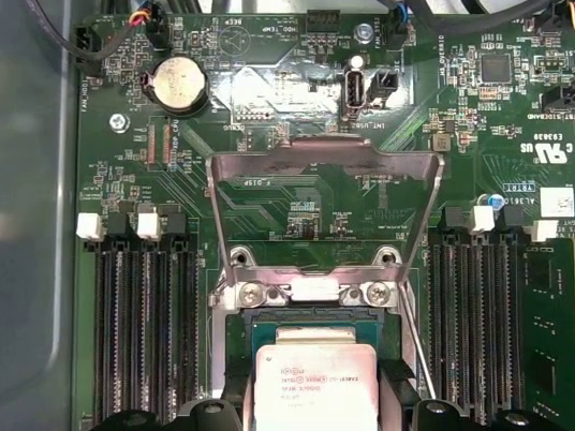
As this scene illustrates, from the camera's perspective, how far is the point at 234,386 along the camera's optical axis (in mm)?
128

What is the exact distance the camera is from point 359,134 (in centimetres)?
16.5

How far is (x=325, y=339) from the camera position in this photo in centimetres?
14.8

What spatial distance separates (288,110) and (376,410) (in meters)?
0.113

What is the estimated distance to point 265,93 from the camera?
16.6 cm

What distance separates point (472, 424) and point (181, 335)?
10.2cm

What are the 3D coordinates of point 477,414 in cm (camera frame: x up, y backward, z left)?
(-7.4, -15.6, -7.1)

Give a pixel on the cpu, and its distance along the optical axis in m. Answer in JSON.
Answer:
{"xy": [314, 396], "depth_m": 0.143}

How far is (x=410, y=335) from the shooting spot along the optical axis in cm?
15.9

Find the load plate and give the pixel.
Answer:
(326, 154)

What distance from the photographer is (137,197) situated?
16.4 cm

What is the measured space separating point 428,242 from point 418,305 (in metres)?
0.024

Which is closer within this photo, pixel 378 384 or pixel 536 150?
pixel 378 384

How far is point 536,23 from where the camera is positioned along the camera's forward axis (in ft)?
0.542

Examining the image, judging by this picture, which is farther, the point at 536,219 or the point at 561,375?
the point at 536,219

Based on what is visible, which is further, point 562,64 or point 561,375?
point 562,64

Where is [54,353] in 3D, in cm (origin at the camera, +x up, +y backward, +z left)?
(-5.0, -15.3, 8.4)

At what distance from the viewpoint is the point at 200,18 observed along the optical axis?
0.167 metres

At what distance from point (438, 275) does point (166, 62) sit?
130 mm
